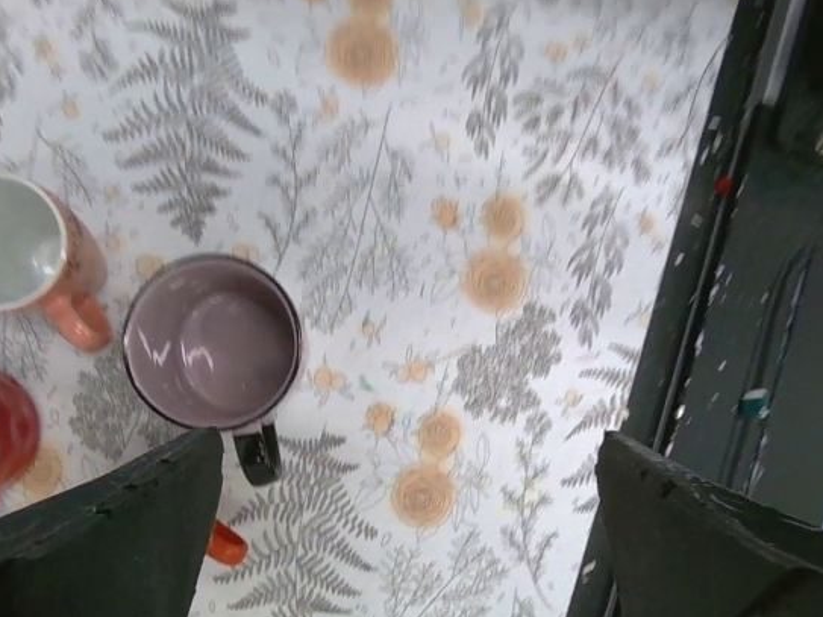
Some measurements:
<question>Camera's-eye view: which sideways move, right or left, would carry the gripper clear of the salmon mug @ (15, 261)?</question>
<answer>Right.</answer>
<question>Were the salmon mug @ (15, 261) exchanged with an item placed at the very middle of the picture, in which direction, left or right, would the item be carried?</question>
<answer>Left.</answer>
